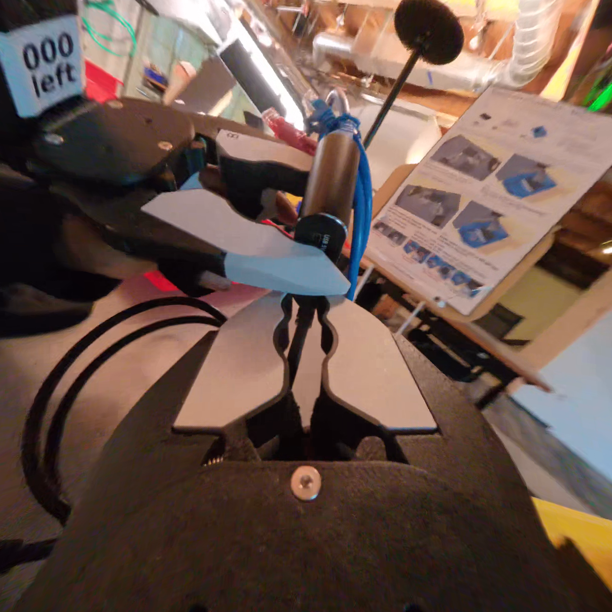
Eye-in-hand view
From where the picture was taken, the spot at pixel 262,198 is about 6.2 inches away.
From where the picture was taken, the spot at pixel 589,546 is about 9.1 inches away.
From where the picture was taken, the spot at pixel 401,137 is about 180.5 inches away.
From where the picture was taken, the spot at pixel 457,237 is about 20.0 inches away.
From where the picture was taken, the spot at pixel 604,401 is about 128.1 inches away.
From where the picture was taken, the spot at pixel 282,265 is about 4.2 inches away.
